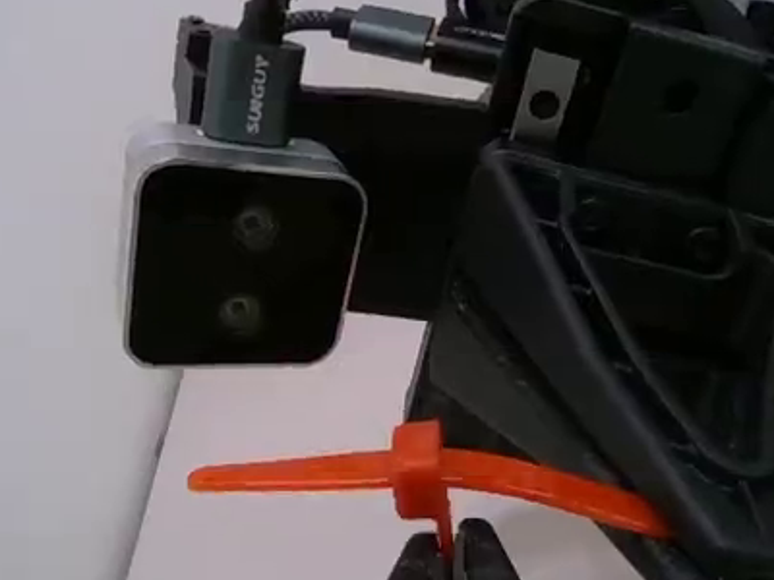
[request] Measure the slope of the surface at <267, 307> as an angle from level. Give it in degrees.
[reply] 86
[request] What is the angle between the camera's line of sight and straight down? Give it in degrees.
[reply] 64
